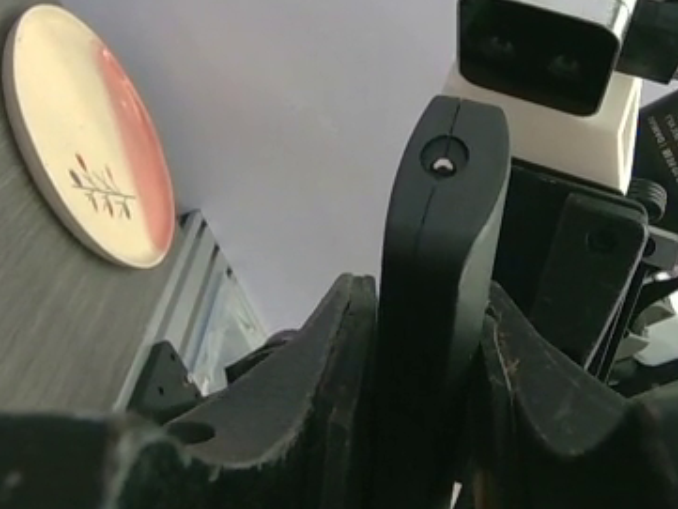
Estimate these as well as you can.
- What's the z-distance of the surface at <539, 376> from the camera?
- 8.9 cm.
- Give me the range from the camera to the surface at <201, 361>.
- 66.9 cm.
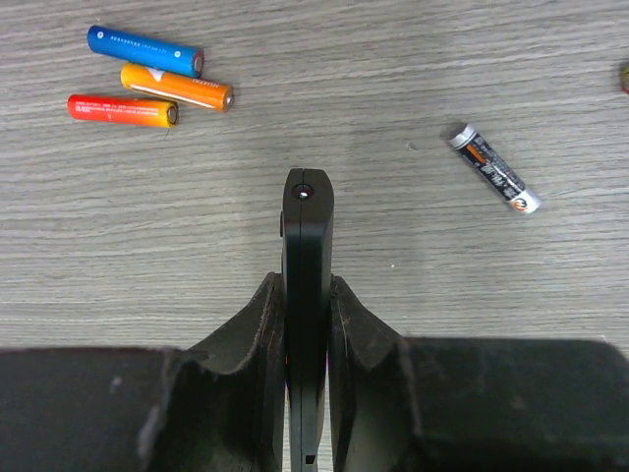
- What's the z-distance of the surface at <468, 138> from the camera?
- 14.0 cm.
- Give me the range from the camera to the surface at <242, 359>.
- 7.0 cm.
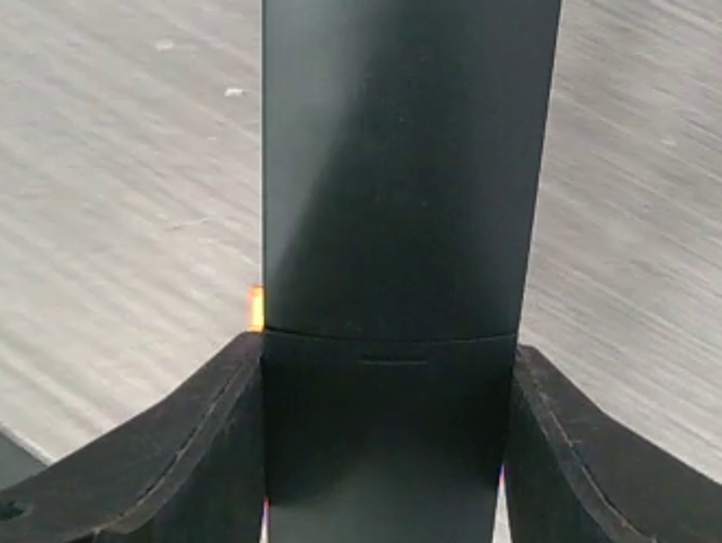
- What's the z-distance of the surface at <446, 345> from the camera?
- 12.2 cm.
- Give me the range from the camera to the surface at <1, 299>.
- 36.2 cm.
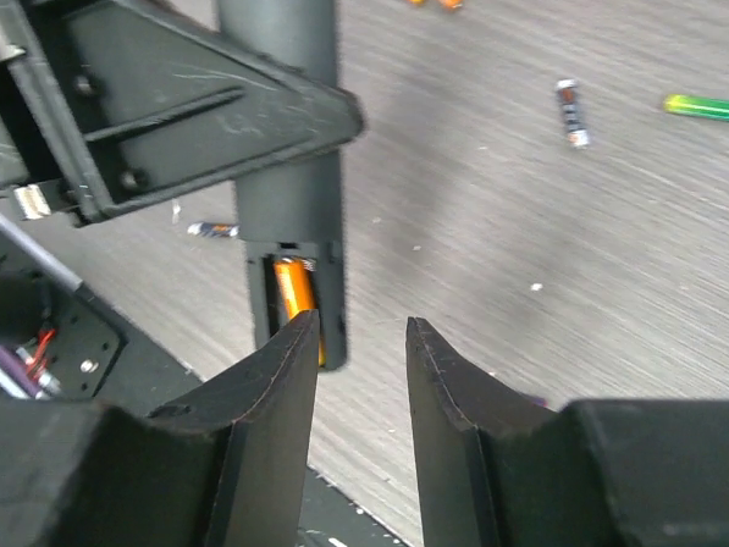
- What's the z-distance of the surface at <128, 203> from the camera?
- 14.6 cm.
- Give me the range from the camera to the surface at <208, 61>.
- 14.3 cm.
